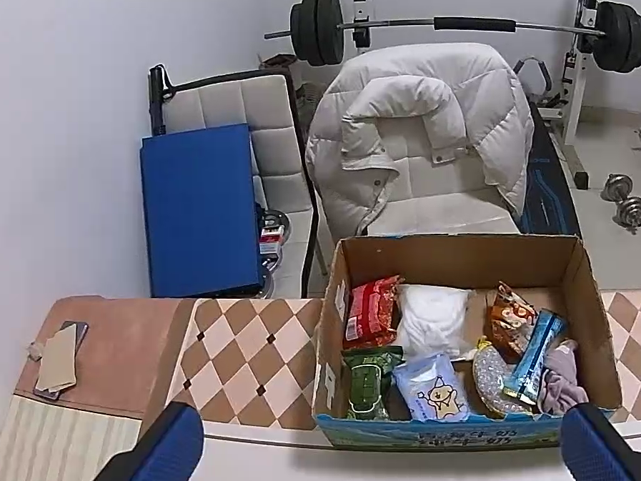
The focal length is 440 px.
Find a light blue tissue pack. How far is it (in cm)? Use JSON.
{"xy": [433, 388], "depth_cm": 49.9}
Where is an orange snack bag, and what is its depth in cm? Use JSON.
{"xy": [512, 320], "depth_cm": 54.6}
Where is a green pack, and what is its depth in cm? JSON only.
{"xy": [369, 382], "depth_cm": 51.0}
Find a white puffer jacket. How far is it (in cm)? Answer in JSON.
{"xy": [497, 110], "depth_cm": 102.9}
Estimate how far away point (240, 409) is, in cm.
55.4
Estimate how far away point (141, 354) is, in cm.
61.5
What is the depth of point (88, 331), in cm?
65.1
